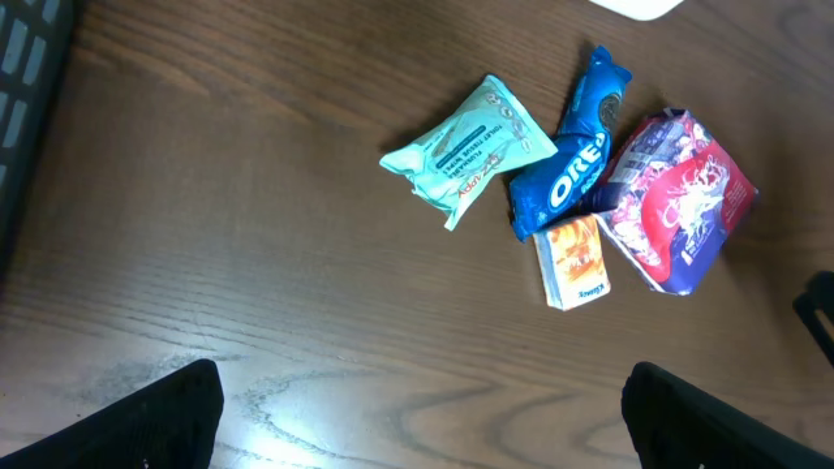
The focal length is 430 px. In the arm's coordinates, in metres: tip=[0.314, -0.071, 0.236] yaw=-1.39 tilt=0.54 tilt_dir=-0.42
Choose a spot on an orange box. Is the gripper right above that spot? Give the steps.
Orange box: at (575, 275)
Spot straight below the gripper: (316, 273)
Gap right in the image ≈ 0.213 m
Gap up in the image ≈ -0.003 m
Image right, in the arm's axes = (cos(yaw), sin(yaw)) = (cos(-1.39), sin(-1.39)) = (0.180, -0.984)
Image up, in the arm's axes = (-sin(yaw), cos(yaw)) = (0.984, 0.180)
Move = gap right × image right + gap up × image up = 0.213 × (0.180, -0.984) + (-0.003) × (0.984, 0.180) = (0.035, -0.210) m
New position = tip + move = (0.314, -0.071) + (0.035, -0.210) = (0.349, -0.281) m
Length of the move = √(0.035² + (-0.210)²) = 0.213 m
Lined up (within 0.02 m)? 0.213 ≥ 0.02, so no
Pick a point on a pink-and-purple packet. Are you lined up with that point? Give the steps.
Pink-and-purple packet: at (670, 202)
Spot straight below the gripper: (316, 273)
Gap right in the image ≈ 0.281 m
Gap up in the image ≈ 0.059 m
Image right, in the arm's axes = (cos(yaw), sin(yaw)) = (cos(-1.39), sin(-1.39)) = (0.180, -0.984)
Image up, in the arm's axes = (-sin(yaw), cos(yaw)) = (0.984, 0.180)
Move = gap right × image right + gap up × image up = 0.281 × (0.180, -0.984) + 0.059 × (0.984, 0.180) = (0.109, -0.266) m
New position = tip + move = (0.314, -0.071) + (0.109, -0.266) = (0.423, -0.337) m
Length of the move = √(0.109² + (-0.266)²) = 0.287 m
Lined up (within 0.02 m)? 0.287 ≥ 0.02, so no
